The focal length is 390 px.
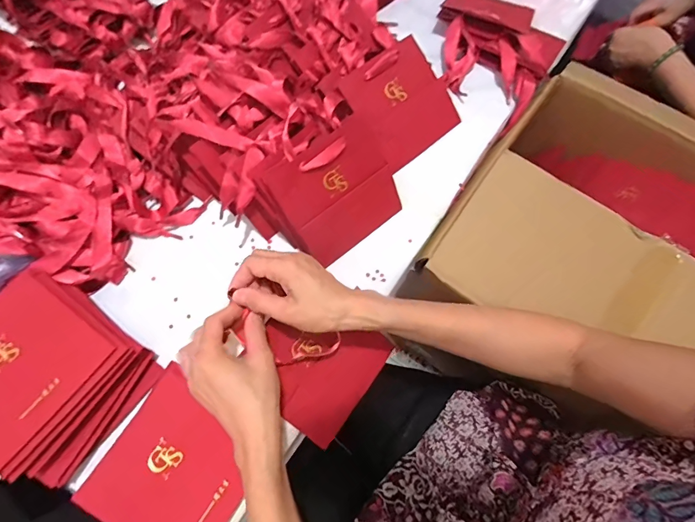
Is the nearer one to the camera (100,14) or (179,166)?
(179,166)

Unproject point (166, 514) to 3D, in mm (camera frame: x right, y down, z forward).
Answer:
(-169, 236, 363)

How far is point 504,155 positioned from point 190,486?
0.520m

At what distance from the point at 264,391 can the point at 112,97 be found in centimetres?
44.1

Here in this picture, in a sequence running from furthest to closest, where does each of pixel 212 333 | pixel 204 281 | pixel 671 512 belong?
pixel 204 281 > pixel 212 333 > pixel 671 512

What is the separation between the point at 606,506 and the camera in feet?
0.829

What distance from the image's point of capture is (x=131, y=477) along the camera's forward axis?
0.376 meters

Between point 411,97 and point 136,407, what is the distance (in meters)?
0.509

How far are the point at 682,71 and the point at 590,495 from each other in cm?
77.1

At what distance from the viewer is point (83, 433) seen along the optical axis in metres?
0.382

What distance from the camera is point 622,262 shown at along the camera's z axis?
492 mm

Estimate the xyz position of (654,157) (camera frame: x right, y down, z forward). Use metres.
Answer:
(0.466, -0.156, 0.591)

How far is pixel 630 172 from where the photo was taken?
61.6 cm

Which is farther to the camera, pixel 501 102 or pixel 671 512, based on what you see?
pixel 501 102

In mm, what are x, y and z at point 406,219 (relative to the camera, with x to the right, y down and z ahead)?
(79, -56, 524)

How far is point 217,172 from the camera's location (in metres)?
0.451

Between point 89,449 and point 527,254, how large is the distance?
0.564 metres

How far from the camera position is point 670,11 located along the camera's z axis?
0.780m

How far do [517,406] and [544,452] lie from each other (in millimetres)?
72

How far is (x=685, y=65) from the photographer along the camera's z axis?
679 mm

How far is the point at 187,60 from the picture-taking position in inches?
18.27

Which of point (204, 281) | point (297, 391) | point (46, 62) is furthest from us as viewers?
point (46, 62)

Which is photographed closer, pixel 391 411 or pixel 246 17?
pixel 246 17
